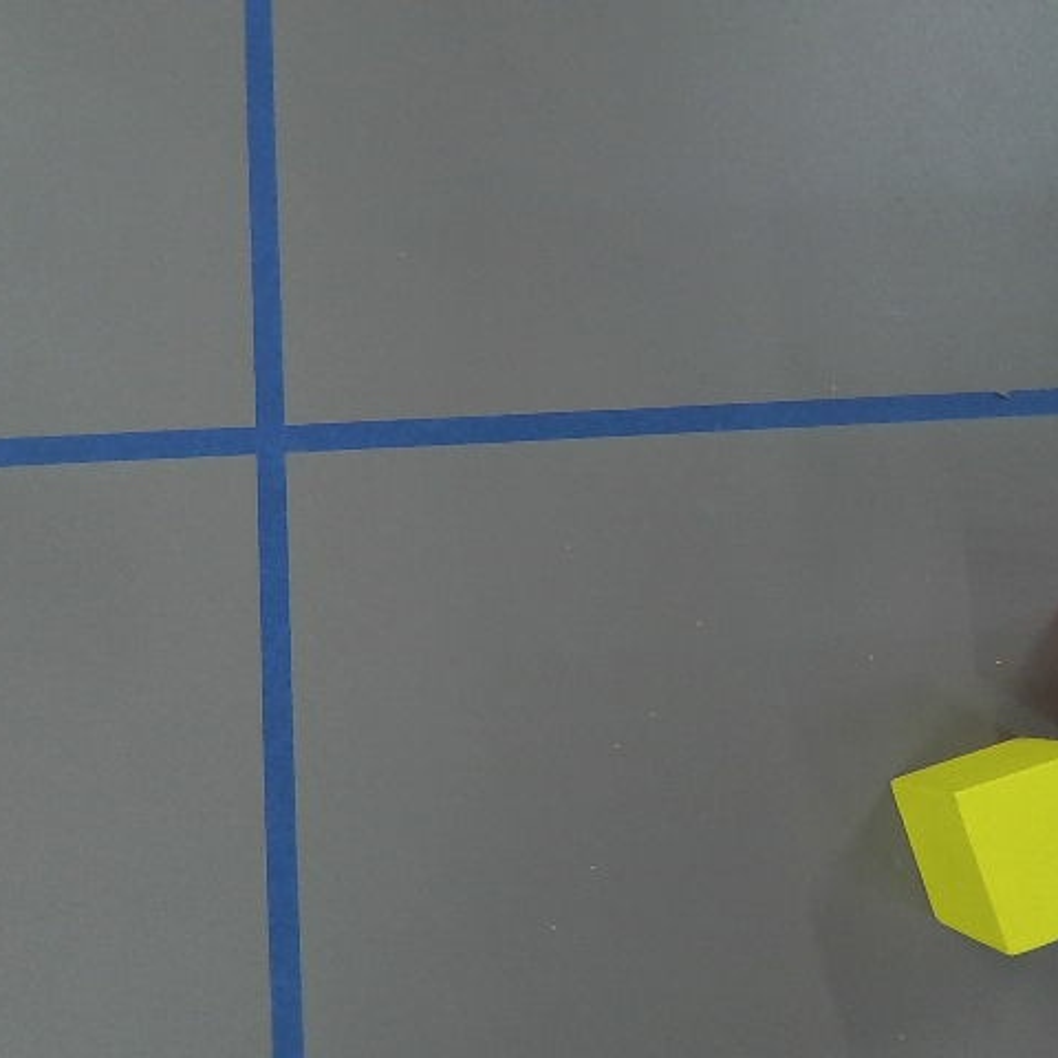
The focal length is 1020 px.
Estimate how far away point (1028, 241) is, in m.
0.388
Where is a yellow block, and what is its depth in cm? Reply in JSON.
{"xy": [1030, 858], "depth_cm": 31.0}
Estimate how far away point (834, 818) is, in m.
0.355
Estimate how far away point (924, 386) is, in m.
0.378
